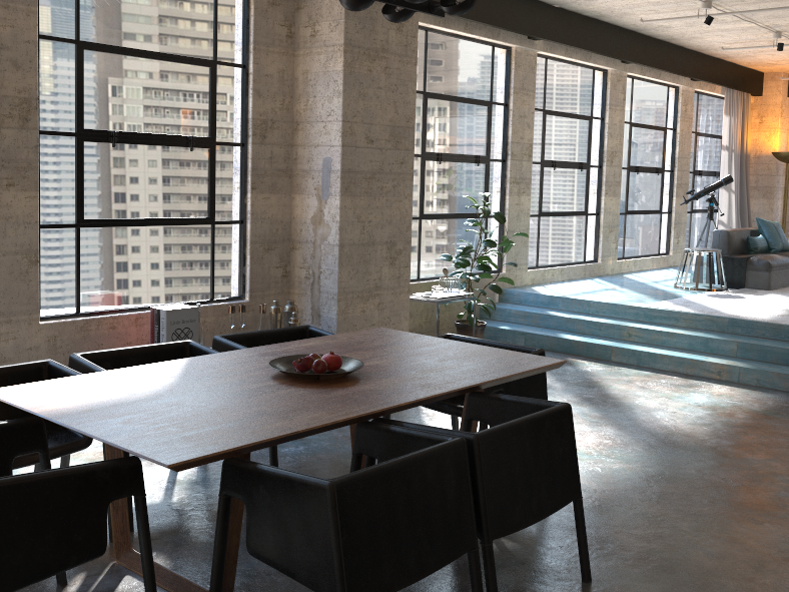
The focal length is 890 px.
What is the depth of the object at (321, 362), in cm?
409.2
